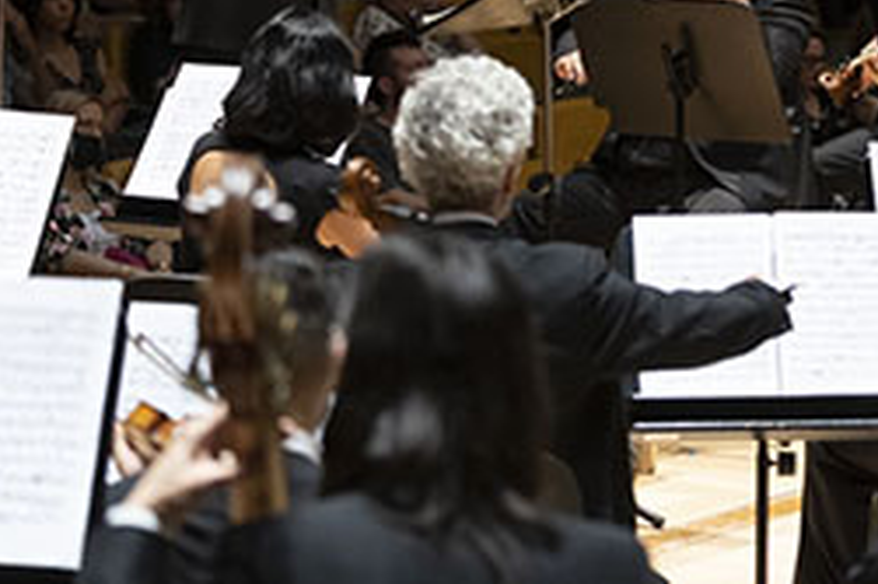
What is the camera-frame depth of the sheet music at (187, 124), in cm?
1117.7
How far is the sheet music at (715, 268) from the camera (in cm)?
936.9
